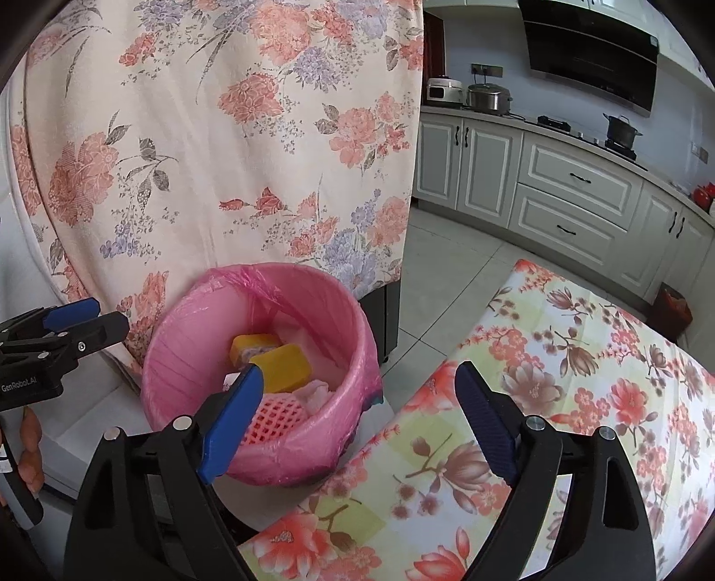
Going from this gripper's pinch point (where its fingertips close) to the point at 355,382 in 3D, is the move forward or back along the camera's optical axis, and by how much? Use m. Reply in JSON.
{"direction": "forward", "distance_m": 0.078}

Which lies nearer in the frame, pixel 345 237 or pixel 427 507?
pixel 427 507

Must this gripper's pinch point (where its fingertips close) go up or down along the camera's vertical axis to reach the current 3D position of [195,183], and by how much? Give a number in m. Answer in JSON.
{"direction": "up", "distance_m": 0.178}

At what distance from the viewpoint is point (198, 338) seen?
30.9 cm

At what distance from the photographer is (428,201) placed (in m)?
1.844

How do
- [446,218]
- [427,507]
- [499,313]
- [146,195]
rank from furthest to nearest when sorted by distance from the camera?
[446,218], [499,313], [146,195], [427,507]

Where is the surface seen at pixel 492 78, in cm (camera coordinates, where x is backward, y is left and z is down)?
(-136.8, -97.1, -158.2)

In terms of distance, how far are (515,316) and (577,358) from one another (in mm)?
109

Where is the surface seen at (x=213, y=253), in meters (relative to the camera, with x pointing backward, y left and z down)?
(-0.347, 0.204, -0.059)

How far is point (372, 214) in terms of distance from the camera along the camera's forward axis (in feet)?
1.792

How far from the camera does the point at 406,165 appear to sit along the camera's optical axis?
1.780ft

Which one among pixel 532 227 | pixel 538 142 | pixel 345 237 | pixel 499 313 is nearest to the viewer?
pixel 499 313

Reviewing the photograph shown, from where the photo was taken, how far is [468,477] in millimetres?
194

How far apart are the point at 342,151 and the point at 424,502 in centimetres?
49.2

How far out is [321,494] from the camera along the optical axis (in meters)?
0.194

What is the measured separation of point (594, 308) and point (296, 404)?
0.456 metres

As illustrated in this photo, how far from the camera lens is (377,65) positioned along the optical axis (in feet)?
1.183

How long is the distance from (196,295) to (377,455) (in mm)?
271

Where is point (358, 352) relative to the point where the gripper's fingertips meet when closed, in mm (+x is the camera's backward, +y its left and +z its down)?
(-89, 2, 9)

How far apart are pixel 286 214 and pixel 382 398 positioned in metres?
0.287

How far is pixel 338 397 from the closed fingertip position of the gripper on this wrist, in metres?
0.072

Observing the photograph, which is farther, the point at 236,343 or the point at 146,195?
the point at 236,343

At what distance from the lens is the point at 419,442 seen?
0.226 metres

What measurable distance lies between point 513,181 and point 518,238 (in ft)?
1.196

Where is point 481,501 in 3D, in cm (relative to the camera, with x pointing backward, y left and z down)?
(-17.4, -10.7, 18.0)

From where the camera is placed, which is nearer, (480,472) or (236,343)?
(480,472)

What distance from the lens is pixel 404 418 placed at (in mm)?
247
